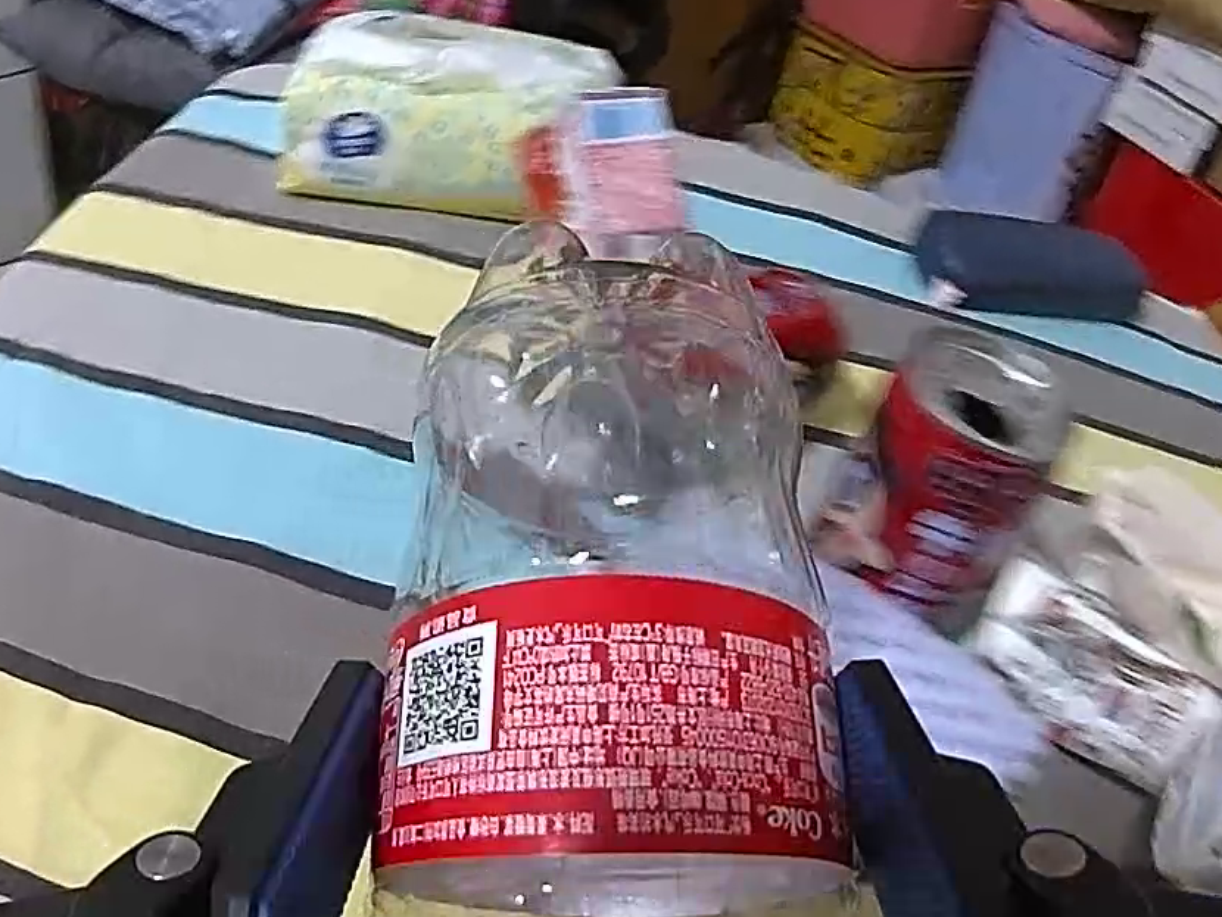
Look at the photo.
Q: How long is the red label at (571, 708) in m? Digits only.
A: 0.052
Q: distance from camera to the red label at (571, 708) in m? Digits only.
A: 0.089
